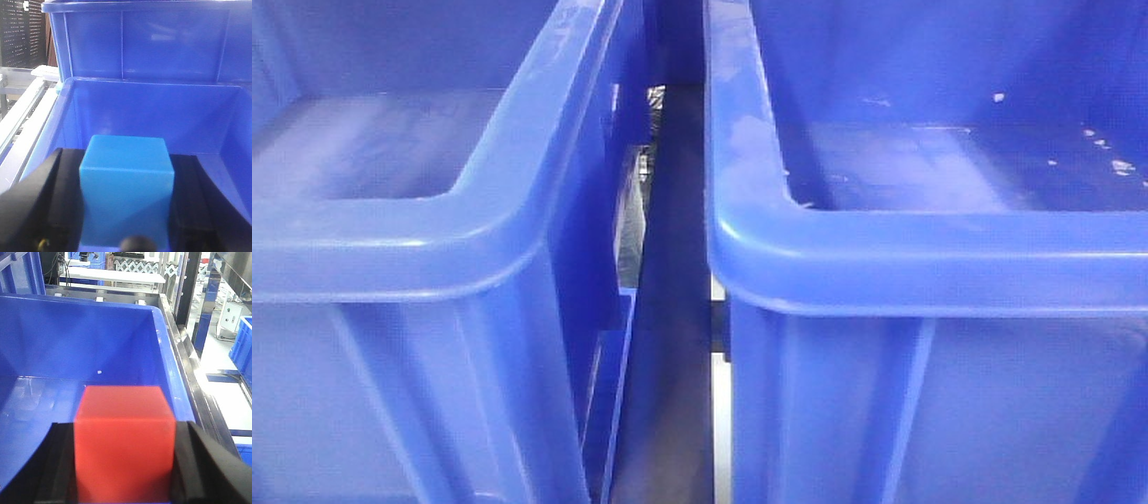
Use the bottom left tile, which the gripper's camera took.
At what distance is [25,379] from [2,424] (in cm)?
11.7

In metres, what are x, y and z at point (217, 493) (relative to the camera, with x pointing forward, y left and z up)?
(0.073, -0.025, -0.032)

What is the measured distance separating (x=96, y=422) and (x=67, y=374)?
460mm

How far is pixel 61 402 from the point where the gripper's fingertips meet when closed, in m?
0.382

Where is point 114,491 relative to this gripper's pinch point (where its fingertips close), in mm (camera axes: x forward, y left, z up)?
(-33, 2, -12)

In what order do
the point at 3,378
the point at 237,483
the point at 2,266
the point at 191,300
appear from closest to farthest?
the point at 237,483 → the point at 2,266 → the point at 3,378 → the point at 191,300

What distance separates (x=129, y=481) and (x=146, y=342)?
380 millimetres

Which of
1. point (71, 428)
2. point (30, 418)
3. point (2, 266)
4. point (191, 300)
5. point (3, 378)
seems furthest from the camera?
point (191, 300)

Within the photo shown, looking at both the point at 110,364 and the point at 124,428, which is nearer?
the point at 124,428

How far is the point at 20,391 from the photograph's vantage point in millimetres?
496

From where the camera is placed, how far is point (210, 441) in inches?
3.61

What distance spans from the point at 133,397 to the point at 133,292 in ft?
2.942

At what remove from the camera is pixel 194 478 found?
7.9 centimetres

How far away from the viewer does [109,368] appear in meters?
0.523

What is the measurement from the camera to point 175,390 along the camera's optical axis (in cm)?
28.2

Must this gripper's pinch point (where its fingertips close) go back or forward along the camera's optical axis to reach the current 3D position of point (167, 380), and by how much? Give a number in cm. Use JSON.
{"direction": "forward", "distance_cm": 17.7}

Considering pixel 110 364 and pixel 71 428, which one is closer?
pixel 71 428

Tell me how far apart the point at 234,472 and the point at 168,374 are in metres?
0.231

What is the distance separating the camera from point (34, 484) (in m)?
0.074

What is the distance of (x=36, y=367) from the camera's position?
51.8 cm

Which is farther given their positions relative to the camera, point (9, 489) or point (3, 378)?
point (3, 378)

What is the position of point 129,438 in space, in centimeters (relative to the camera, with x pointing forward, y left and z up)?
(8.6, -0.1, -2.0)

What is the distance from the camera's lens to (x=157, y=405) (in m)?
0.098

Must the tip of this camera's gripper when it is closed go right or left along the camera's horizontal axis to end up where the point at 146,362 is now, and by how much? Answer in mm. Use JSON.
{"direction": "right", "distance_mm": 38}

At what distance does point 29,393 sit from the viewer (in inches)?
19.42

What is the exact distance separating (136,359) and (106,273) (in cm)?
199.0

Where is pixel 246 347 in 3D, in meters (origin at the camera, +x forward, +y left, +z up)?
(0.916, -0.417, 0.106)
